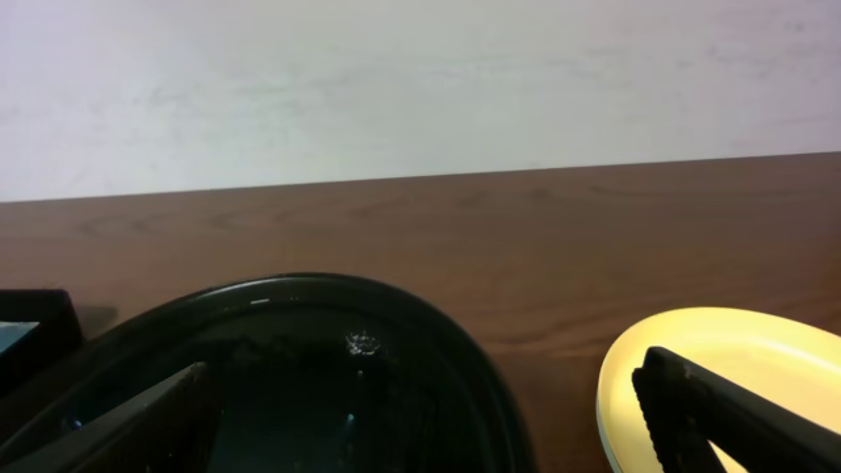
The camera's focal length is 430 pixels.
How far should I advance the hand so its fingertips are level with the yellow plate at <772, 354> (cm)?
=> Close to 15.1 cm.
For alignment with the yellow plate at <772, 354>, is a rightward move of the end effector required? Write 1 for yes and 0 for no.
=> 1
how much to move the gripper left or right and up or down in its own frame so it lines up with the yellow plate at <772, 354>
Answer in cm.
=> Shift 23.4 cm right and 11.6 cm down.
